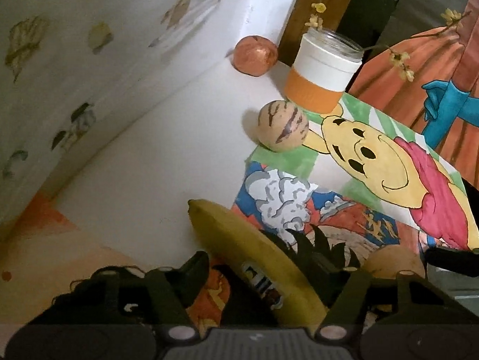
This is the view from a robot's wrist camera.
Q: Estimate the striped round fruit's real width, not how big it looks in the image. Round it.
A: approx. 0.05 m
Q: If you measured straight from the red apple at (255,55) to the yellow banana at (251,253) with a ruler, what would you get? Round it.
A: approx. 0.28 m
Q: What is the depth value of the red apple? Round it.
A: approx. 0.32 m
